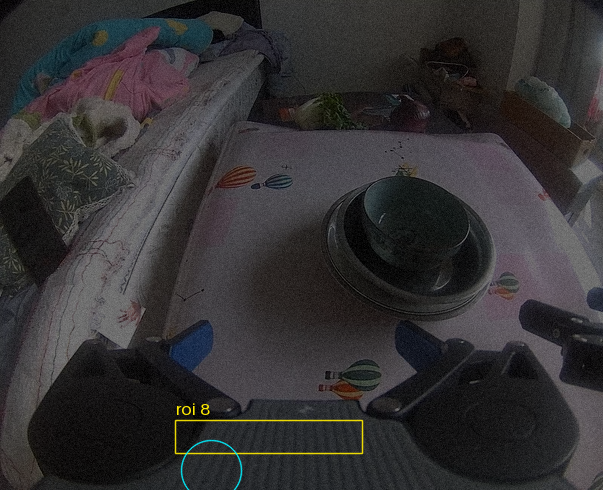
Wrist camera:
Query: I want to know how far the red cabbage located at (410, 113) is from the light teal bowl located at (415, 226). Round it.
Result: 41 cm
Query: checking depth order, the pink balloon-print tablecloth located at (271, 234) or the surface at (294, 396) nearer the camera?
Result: the surface at (294, 396)
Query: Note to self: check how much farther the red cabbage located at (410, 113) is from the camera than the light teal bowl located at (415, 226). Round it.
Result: 25 cm
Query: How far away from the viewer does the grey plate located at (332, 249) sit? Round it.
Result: 27 cm
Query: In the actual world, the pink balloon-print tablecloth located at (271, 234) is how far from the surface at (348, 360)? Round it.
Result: 18 cm
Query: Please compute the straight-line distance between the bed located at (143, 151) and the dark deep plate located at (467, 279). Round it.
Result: 55 cm
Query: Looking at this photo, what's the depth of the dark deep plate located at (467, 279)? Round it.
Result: 25 cm
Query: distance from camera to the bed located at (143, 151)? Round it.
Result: 44 cm
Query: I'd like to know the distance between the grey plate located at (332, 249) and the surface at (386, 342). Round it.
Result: 10 cm
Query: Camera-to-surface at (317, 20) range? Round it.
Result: 127 cm
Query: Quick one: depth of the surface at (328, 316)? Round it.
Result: 28 cm
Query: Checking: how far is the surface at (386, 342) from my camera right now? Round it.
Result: 25 cm
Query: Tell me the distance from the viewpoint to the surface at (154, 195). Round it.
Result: 38 cm
